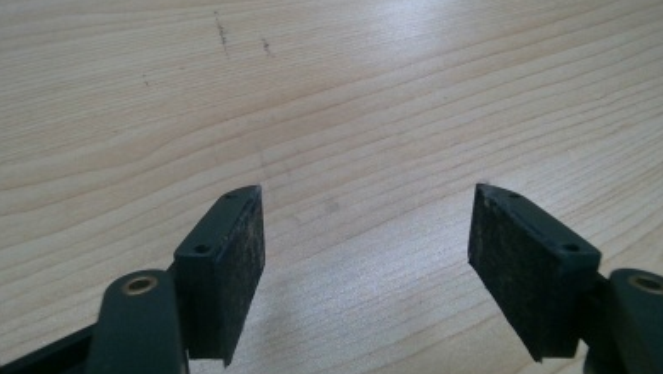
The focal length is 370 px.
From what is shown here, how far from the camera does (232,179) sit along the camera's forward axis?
0.154 metres

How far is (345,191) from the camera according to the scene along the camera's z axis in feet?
0.501

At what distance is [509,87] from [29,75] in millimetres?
238

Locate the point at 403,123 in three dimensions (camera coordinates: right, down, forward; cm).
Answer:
(3.3, -3.0, 17.1)

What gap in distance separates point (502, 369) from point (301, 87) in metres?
0.143

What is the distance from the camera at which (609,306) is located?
6.3cm

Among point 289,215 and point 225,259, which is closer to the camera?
point 225,259

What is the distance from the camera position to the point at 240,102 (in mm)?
174

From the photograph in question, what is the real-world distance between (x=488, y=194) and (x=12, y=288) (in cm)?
16.1

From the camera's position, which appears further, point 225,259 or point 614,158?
point 614,158

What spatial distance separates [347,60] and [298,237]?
3.92 inches

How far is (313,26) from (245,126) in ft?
0.251

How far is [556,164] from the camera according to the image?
6.40 inches

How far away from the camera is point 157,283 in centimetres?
6.6

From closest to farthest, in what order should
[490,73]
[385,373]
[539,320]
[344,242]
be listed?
[539,320] < [385,373] < [344,242] < [490,73]

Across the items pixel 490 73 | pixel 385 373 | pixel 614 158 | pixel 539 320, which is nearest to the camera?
pixel 539 320

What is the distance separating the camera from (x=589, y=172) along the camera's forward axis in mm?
161

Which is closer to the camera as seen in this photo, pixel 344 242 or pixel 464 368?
pixel 464 368

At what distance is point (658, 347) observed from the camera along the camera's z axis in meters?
0.051

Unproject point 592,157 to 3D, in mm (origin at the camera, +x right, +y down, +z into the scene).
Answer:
(117, -13, 165)

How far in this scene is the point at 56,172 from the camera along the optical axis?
15.3cm

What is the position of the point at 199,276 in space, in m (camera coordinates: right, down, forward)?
(-0.025, 0.017, 0.069)

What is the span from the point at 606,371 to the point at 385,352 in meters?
0.072
